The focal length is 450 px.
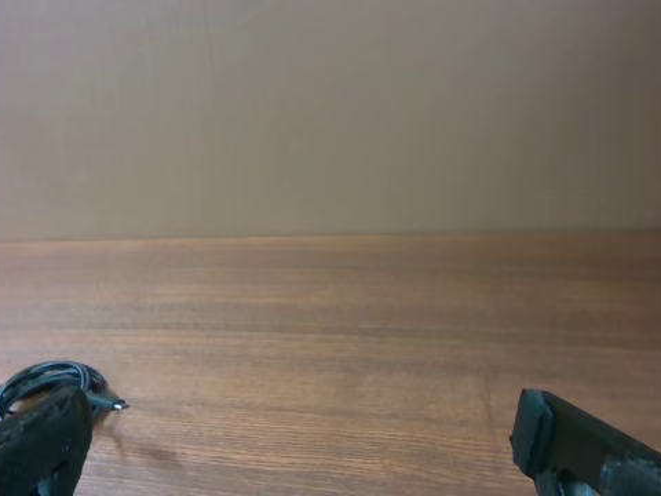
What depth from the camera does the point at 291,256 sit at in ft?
1.91

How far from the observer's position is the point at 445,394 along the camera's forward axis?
1.144ft

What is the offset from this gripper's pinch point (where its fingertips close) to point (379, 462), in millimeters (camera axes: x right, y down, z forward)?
(37, 107, 202)

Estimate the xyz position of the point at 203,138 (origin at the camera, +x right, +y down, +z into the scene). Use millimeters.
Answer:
(-173, -148, 597)

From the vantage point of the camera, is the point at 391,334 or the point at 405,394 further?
the point at 391,334

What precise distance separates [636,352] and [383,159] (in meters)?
0.34

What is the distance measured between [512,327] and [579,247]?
0.666ft

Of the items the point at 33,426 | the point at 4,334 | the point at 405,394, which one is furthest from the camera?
the point at 4,334

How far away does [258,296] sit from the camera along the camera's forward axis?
0.50 m

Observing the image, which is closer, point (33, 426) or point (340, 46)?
point (33, 426)

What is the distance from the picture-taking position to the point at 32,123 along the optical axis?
24.03 inches

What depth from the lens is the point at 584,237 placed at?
0.58 meters

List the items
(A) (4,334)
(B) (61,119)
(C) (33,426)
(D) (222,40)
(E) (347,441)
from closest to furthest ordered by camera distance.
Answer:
(C) (33,426)
(E) (347,441)
(A) (4,334)
(D) (222,40)
(B) (61,119)

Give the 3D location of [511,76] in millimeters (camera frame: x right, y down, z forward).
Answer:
(210, -200, 527)

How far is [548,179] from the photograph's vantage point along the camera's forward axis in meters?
0.58

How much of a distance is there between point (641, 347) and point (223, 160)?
0.51 metres

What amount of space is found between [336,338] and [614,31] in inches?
17.67

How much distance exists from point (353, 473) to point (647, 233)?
1.663 ft

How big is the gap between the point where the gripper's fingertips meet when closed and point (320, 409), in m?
0.26

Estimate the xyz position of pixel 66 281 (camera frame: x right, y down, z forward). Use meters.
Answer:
(-0.343, 0.044, 0.563)

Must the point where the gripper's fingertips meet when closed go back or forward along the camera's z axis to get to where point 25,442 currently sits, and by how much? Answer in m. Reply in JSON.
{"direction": "back", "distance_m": 0.024}

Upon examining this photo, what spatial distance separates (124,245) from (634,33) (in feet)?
2.29

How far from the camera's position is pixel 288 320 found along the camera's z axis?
0.45 m

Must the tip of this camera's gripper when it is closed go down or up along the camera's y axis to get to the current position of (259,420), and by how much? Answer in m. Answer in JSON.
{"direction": "down", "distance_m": 0.096}

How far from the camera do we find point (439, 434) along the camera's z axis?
1.030 ft

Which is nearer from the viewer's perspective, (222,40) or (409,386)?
(409,386)

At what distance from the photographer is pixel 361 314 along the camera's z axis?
0.45 m
